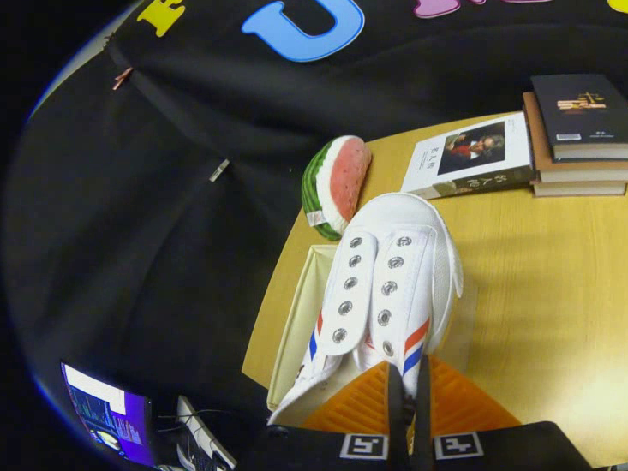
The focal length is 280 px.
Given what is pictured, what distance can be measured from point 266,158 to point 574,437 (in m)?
1.24

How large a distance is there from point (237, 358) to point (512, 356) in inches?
40.97

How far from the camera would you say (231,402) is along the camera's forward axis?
3.184 ft

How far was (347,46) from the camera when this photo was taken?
58.5 cm

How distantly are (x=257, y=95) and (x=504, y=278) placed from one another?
91.6 cm

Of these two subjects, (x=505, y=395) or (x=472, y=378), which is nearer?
(x=505, y=395)

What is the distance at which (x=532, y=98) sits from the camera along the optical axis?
1.202 ft

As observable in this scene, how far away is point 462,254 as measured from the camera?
40.2 centimetres

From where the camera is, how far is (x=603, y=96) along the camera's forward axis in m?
0.22

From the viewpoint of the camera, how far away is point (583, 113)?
24.0 cm

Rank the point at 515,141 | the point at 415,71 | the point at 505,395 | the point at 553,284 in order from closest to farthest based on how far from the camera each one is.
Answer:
the point at 505,395, the point at 553,284, the point at 515,141, the point at 415,71

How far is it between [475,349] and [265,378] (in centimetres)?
54.3

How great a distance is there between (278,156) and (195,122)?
41.0 centimetres

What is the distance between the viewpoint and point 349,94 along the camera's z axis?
72.9cm

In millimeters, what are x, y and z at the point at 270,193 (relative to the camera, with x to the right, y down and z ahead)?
(-194, -199, 1188)

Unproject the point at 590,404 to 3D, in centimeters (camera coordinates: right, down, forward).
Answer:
(29.7, 23.8, 14.4)

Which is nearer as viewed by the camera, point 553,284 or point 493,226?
point 553,284

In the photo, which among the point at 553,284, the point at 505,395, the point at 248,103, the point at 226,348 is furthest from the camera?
the point at 226,348

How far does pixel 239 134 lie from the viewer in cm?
100.5

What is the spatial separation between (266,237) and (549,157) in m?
1.07

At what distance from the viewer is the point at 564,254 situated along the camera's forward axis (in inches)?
10.83

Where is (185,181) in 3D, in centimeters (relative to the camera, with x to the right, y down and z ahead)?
(-54.5, -24.8, 105.1)

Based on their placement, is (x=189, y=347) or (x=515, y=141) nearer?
(x=515, y=141)
